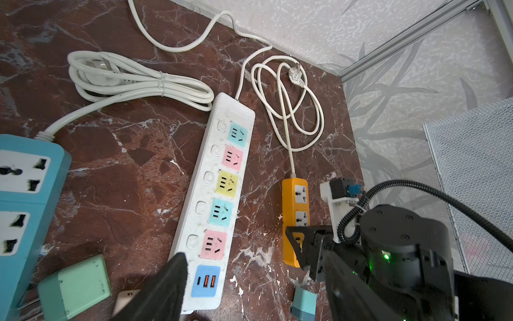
(1) Sweeping your eyes across the image from right to left, which do you reach first, the white power strip or the teal plug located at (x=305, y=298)?
Solution: The teal plug.
(2) On a mirror-reversed display of this view, which side of the teal plug would the white power strip show up on, right or left?
Solution: Right.
